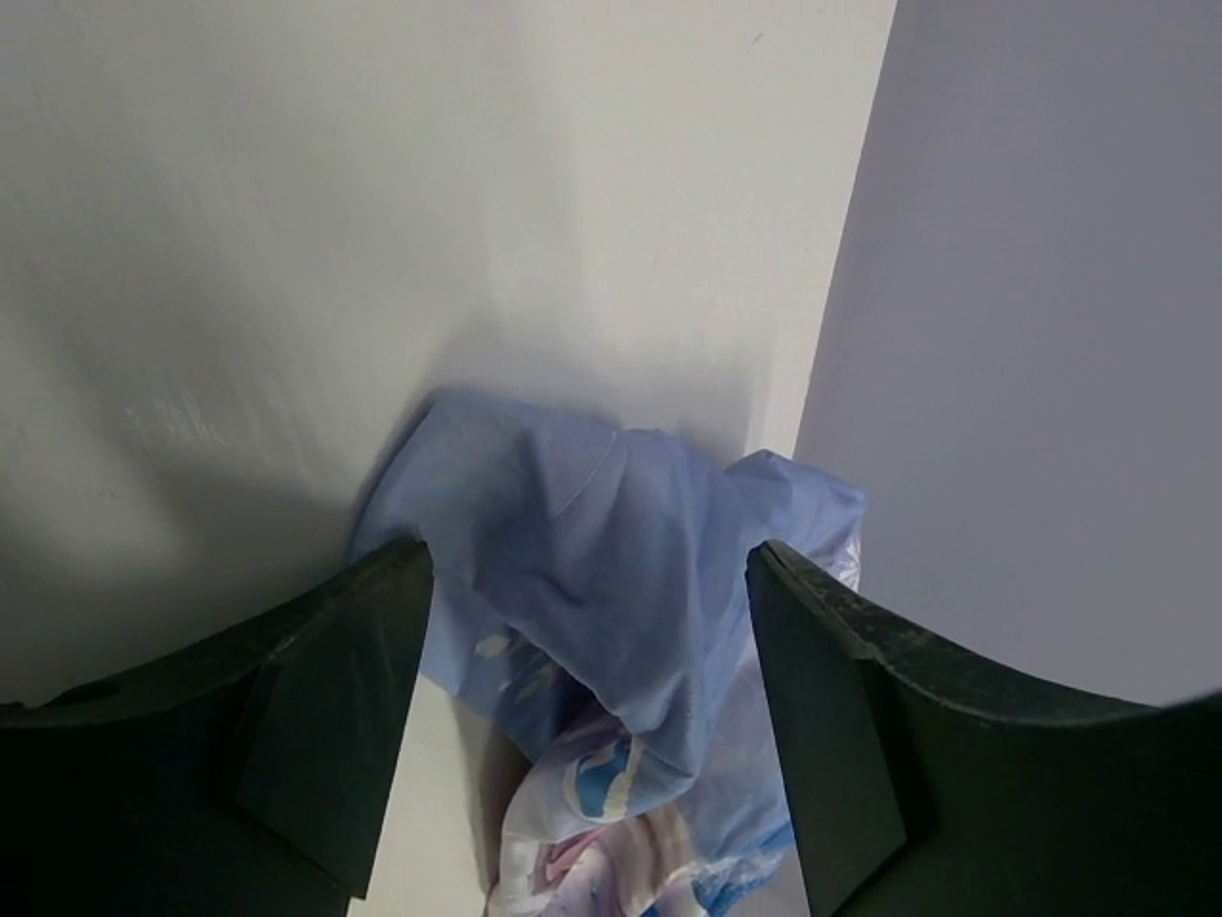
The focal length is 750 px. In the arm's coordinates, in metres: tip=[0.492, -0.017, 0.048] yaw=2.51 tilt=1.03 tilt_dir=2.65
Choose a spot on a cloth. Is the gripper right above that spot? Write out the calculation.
Cloth: pixel (592, 543)
Spot straight below the gripper: (492, 506)
Gap right in the picture: about 0.012 m
Gap up in the picture: about -0.015 m
Picture right, in the arm's axes = (cos(yaw), sin(yaw)) = (cos(2.51), sin(2.51)) = (-0.807, 0.590)
Picture up, in the arm's axes = (-sin(yaw), cos(yaw)) = (-0.590, -0.807)
Move = gap right * picture right + gap up * picture up = 0.012 * (-0.807, 0.590) + (-0.015) * (-0.590, -0.807) = (-0.001, 0.019) m
New position = tip + move = (0.492, -0.017) + (-0.001, 0.019) = (0.491, 0.002) m
Length of the move = sqrt((-0.001)^2 + 0.019^2) = 0.019 m
Lined up (within 0.02 m)? 0.019 < 0.02, so yes
